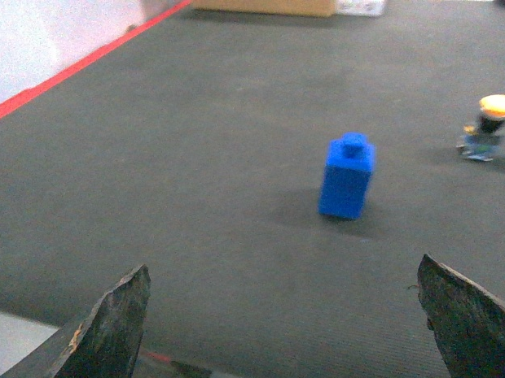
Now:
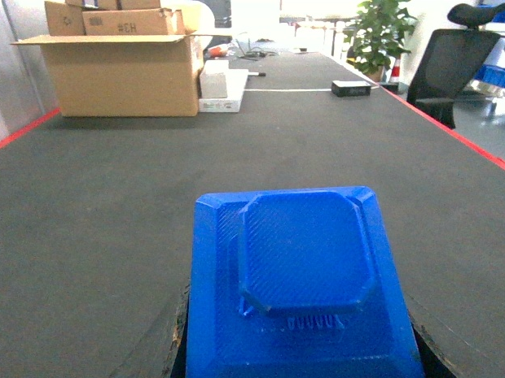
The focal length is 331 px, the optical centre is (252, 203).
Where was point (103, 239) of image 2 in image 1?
[259, 117]
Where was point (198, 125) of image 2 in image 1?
[336, 26]
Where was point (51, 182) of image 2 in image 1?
[196, 64]
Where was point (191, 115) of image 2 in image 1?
[327, 15]
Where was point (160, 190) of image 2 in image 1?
[307, 81]
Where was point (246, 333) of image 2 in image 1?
moved
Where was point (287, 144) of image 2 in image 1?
[445, 51]
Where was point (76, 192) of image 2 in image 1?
[222, 74]
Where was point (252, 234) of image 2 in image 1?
moved
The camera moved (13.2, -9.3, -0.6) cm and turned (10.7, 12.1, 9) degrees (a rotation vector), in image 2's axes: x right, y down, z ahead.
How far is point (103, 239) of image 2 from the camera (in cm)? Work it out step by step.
Same point in image 1: (259, 117)
Lens distortion: small
Corrected for the turn = (259, 117) rotated by (-10.7, -12.1, -9) degrees = (181, 185)
Shift in x = 181 - 103 = 78 px
Pixels from centre = 181 - 252 = -71 px
Depth = (focal length * move right - pixels from centre * move ahead) / shift = (331 * 13.2 - (-71) * (-0.6)) / 78 = (4369.2 - 42.6) / 78 = 4326.6 / 78 = 55.5 cm
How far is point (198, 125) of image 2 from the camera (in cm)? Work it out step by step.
Same point in image 1: (336, 26)
Lens distortion: small
Corrected for the turn = (336, 26) rotated by (-10.7, -12.1, -9) degrees = (240, 97)
Shift in x = 240 - 198 = 42 px
Pixels from centre = 240 - 252 = -12 px
Depth = (focal length * move right - pixels from centre * move ahead) / shift = (331 * 13.2 - (-12) * (-0.6)) / 42 = (4369.2 - 7.2) / 42 = 4362 / 42 = 103.9 cm
